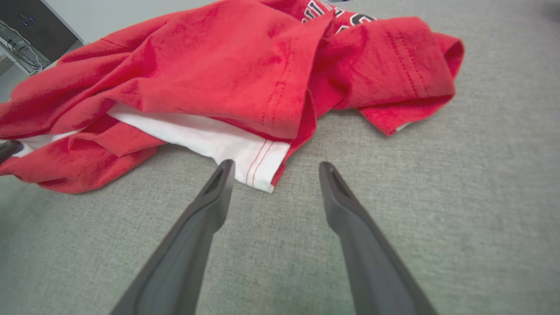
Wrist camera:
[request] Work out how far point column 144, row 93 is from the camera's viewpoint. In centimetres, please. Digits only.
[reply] 12.2
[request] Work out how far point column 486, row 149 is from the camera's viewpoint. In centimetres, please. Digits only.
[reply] 11.3
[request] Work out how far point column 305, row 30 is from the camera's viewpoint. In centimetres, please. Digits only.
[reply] 11.5
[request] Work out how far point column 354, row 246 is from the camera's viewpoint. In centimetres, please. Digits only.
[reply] 6.7
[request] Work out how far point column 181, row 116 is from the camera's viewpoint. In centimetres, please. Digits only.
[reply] 13.6
